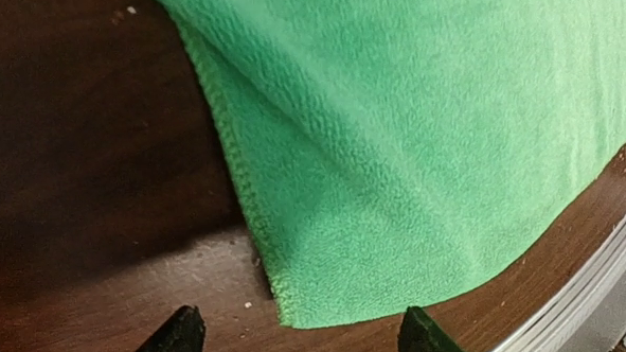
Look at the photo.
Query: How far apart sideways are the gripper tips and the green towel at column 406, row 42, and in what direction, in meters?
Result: right: 0.040
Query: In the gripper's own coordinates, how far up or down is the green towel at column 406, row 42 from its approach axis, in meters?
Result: up: 0.069
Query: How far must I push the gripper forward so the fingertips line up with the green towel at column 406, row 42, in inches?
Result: 2.7
